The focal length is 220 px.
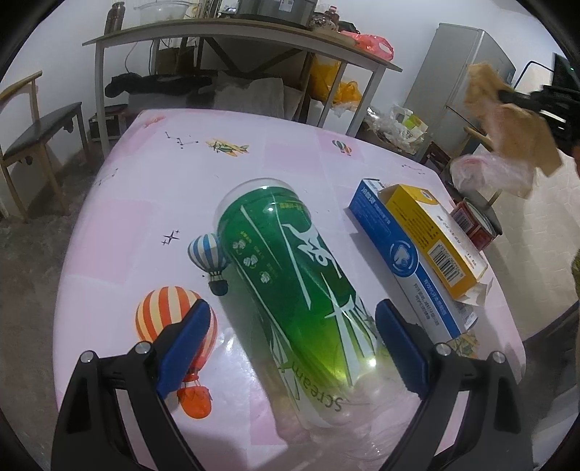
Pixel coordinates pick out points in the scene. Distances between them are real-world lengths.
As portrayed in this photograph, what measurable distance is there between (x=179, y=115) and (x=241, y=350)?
44.3 cm

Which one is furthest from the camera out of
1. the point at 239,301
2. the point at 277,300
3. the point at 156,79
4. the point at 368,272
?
the point at 156,79

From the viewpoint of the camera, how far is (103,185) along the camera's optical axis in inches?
7.58

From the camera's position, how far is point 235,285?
0.17 meters

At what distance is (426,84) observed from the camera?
1.29 m

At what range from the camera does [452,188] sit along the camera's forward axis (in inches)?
30.13

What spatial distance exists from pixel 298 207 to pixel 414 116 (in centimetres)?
195.2

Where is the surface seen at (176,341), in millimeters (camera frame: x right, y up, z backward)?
(-46, -40, -76)

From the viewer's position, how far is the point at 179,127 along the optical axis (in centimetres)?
32.0

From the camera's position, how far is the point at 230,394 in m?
0.11

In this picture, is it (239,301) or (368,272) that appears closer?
(239,301)

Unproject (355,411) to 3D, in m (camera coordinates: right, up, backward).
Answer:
(0.031, -0.078, -0.080)

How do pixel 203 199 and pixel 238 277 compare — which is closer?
pixel 238 277

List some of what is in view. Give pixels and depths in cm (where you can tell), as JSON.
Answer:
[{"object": "clear plastic bag", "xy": [493, 170]}, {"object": "green plastic bottle", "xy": [290, 283], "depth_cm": 11.2}, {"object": "yellow box", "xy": [434, 235], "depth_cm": 16.1}, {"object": "blue box", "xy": [406, 260], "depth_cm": 19.6}]

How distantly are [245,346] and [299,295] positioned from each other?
6.2 cm

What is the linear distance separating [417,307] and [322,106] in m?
1.55

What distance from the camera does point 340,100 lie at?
1342 millimetres

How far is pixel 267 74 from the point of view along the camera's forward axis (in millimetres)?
1214
